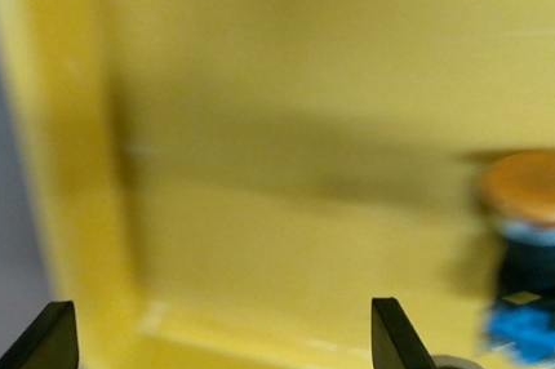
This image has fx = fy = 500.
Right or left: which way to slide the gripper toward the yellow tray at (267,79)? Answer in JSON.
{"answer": "right"}

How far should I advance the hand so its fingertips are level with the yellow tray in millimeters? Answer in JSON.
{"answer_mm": 43}

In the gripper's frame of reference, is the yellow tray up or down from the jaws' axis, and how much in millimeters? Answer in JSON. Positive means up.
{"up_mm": 74}

